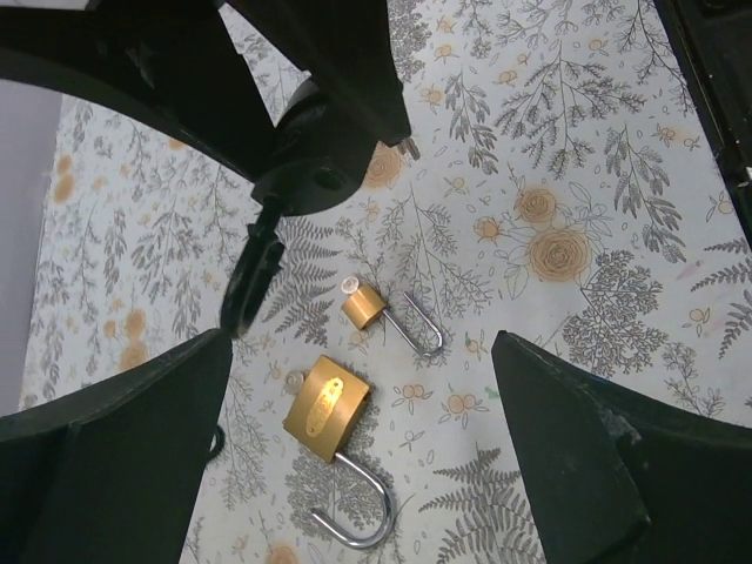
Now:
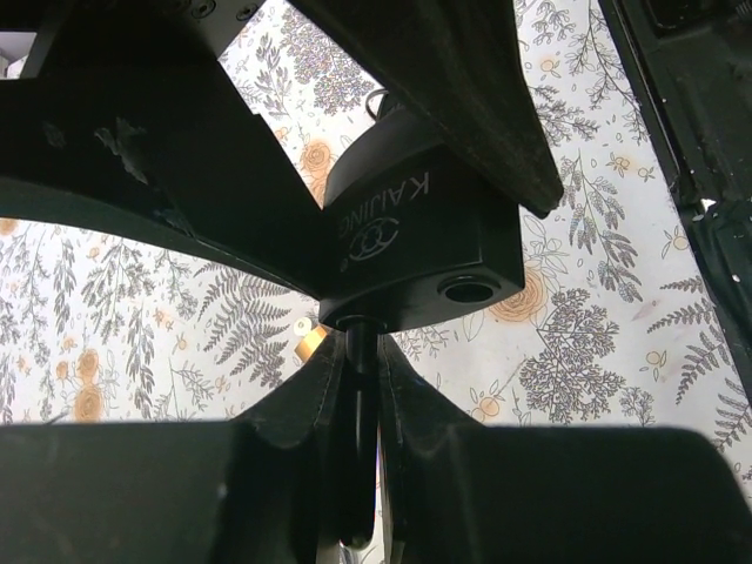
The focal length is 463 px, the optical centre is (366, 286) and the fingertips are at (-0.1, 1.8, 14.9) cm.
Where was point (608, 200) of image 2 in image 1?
[653, 168]
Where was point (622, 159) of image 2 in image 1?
[668, 130]
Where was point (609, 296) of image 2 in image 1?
[653, 257]
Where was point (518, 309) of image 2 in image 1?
[562, 270]
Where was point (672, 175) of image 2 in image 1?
[717, 145]
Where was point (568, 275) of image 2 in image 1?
[612, 238]
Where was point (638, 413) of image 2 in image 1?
[680, 366]
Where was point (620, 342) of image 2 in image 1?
[664, 300]
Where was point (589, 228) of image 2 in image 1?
[634, 194]
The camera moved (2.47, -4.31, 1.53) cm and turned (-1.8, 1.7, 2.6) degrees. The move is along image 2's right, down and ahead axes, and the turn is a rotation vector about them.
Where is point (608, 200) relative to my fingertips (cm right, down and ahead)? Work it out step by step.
In image 1: (653, 168)
Lens distortion: small
Without the rotation = (653, 168) rotated by (1.8, -1.7, -2.6) degrees = (631, 142)
Parallax in y = 142 - 200 = -58 px
Pixels from centre = 142 - 286 = -144 px
Depth = (focal length * move down - pixels from centre * move ahead) / parallax = (463 * (-4.31) - (-144) * 1.53) / (-58) = (-1995.53 - (-220.32)) / (-58) = -1775.21 / (-58) = 30.6 cm
Right of the camera ≈ 16.1 cm
Down from the camera ≈ -5.8 cm
Offset = (right, down, depth) - fingertips = (16.1, -5.8, 30.6) - (-0.1, 1.8, 14.9) = (16.2, -7.6, 15.7) cm
Between the fingers? no
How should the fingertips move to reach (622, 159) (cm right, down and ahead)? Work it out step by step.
In image 1: (668, 130)
Lens distortion: small
Without the rotation = (668, 130) rotated by (1.8, -1.7, -2.6) degrees = (645, 103)
Parallax in y = 103 - 159 = -56 px
Pixels from centre = 103 - 286 = -183 px
Depth = (focal length * move down - pixels from centre * move ahead) / parallax = (463 * (-4.31) - (-183) * 1.53) / (-56) = (-1995.53 - (-279.99)) / (-56) = -1715.54 / (-56) = 30.6 cm
Right of the camera ≈ 17.1 cm
Down from the camera ≈ -8.5 cm
Offset = (right, down, depth) - fingertips = (17.1, -8.5, 30.6) - (-0.1, 1.8, 14.9) = (17.2, -10.3, 15.7) cm
Between the fingers? no
